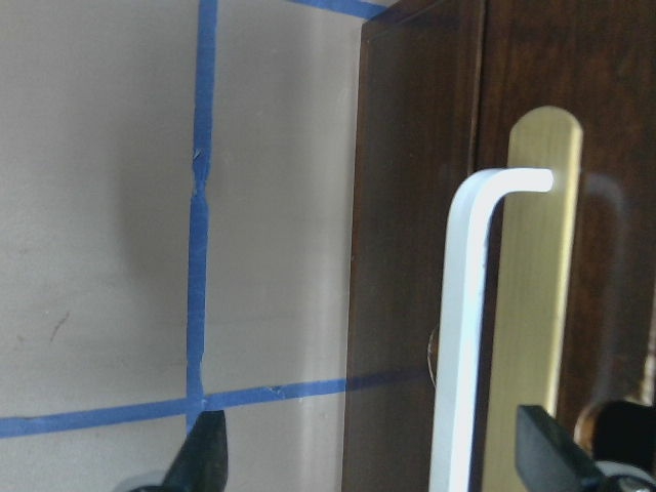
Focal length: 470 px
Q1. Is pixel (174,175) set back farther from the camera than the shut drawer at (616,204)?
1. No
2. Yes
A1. 2

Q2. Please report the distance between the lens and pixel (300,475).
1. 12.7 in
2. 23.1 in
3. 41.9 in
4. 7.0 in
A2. 1

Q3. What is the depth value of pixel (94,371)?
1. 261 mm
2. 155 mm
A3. 1

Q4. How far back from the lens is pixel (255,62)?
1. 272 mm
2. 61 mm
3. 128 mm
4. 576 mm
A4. 1

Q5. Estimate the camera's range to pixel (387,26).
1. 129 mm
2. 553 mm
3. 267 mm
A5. 3

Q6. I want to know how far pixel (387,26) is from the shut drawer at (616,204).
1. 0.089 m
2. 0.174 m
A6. 2

